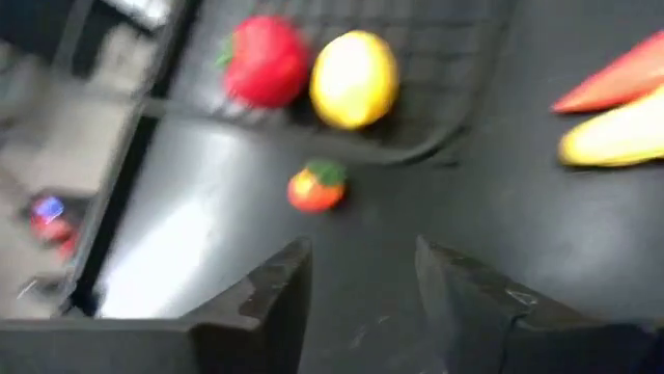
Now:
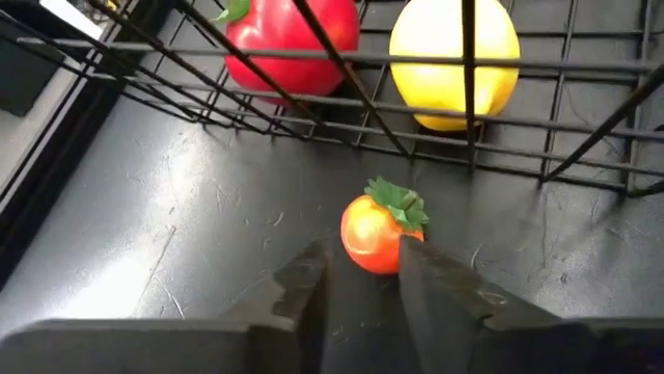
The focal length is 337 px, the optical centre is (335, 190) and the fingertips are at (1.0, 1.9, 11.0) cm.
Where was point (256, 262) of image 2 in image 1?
[259, 203]
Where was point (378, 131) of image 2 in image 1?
[314, 128]
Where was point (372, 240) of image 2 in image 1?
[304, 194]
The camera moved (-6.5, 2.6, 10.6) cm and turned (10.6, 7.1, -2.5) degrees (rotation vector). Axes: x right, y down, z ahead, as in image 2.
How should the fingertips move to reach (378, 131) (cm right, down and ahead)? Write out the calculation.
In image 1: (314, 128)
Lens distortion: small
Corrected for the turn = (314, 128) rotated by (-10.6, -7.1, 2.5) degrees = (274, 189)
Parallax in x = 274 - 378 = -104 px
Pixels from centre = 274 - 335 = -61 px
Depth = (focal length * move right - pixels from centre * move ahead) / parallax = (337 * (-6.5) - (-61) * 10.6) / (-104) = (-2190.5 - (-646.6)) / (-104) = -1543.9 / (-104) = 14.8 cm
Right of the camera = (x - centre x) * depth / focal length = (378 - 335) * 14.8 / 337 = 1.9 cm
Down from the camera = (y - centre y) * depth / focal length = (131 - 190) * 14.8 / 337 = -2.6 cm
From the fingertips = (right, down, depth) - fingertips = (1.9, -2.6, 14.8) - (1.0, 1.9, 11.0) = (0.9, -4.5, 3.8) cm
Between the fingers? no
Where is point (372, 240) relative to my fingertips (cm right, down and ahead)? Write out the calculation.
In image 1: (304, 194)
Lens distortion: small
Corrected for the turn = (304, 194) rotated by (-10.6, -7.1, 2.5) degrees = (258, 256)
Parallax in x = 258 - 372 = -114 px
Pixels from centre = 258 - 335 = -77 px
Depth = (focal length * move right - pixels from centre * move ahead) / parallax = (337 * (-6.5) - (-77) * 10.6) / (-114) = (-2190.5 - (-816.2)) / (-114) = -1374.3 / (-114) = 12.1 cm
Right of the camera = (x - centre x) * depth / focal length = (372 - 335) * 12.1 / 337 = 1.3 cm
Down from the camera = (y - centre y) * depth / focal length = (240 - 190) * 12.1 / 337 = 1.8 cm
From the fingertips = (right, down, depth) - fingertips = (1.3, 1.8, 12.1) - (1.0, 1.9, 11.0) = (0.3, -0.1, 1.1) cm
Between the fingers? maybe
